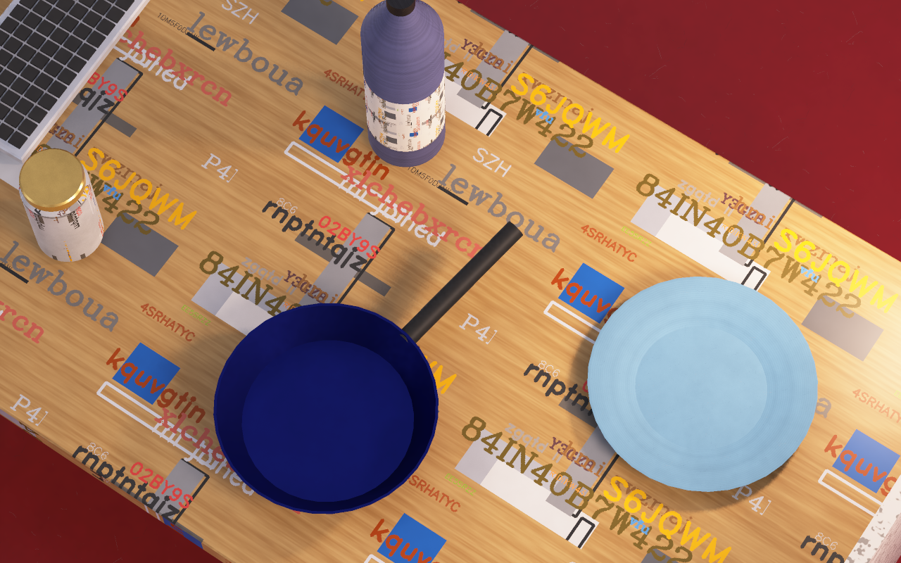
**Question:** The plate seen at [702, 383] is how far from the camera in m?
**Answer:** Approx. 2.80 m.

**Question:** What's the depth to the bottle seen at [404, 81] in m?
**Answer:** Approx. 2.71 m.

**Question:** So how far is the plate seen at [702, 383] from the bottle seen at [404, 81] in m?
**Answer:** Approx. 0.46 m.

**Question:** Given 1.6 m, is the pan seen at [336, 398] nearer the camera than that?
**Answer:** Nope.

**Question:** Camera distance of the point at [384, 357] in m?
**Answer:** Approx. 2.81 m.

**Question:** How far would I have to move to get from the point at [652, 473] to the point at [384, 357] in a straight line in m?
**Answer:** Approx. 0.32 m.

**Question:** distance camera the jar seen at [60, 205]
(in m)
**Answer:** Approx. 2.73 m.

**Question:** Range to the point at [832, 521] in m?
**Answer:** Approx. 2.74 m.

